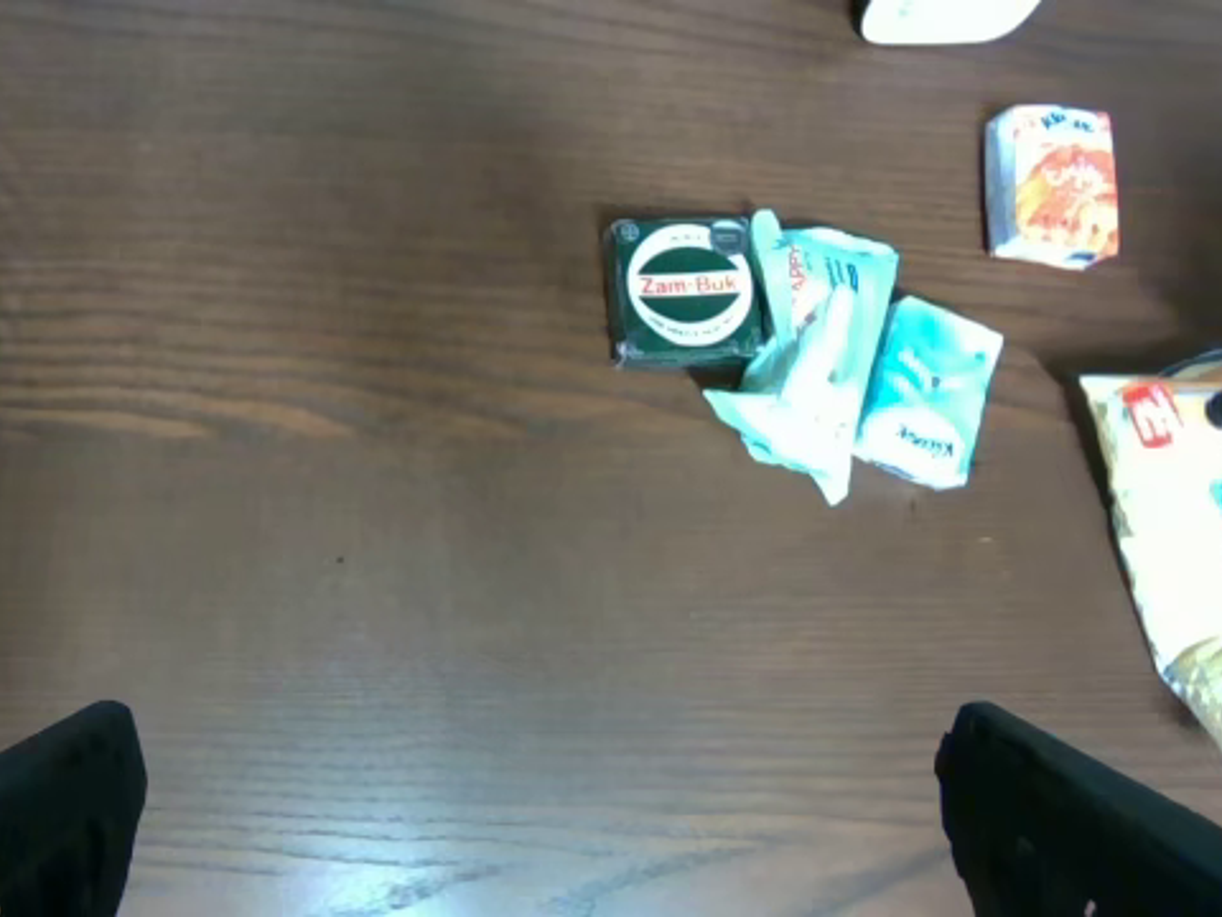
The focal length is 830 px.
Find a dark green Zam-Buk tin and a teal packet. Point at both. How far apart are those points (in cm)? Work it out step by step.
Dark green Zam-Buk tin: pixel (688, 309), depth ~ 36.1 cm
Teal packet: pixel (943, 347), depth ~ 36.5 cm
Gap across the image ~ 11.5 cm
Depth gap = 36.5 - 36.1 = 0.4 cm
Total distance = sqrt(gap across the image**2 + depth gap**2) = sqrt(11.5**2 + 0.4**2) = 11.5 cm
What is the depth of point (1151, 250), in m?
0.418
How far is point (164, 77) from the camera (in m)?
0.381
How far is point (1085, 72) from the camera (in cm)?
43.2
